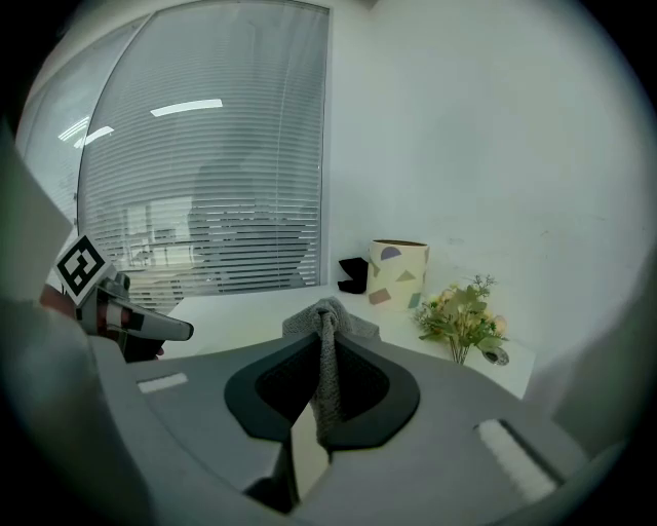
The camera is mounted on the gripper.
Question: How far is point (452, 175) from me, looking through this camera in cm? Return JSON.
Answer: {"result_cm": 34.0}

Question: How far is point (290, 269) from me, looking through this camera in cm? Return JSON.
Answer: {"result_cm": 57.6}

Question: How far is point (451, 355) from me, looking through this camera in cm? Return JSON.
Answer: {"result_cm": 22.4}

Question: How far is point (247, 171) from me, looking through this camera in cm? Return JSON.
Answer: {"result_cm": 44.7}

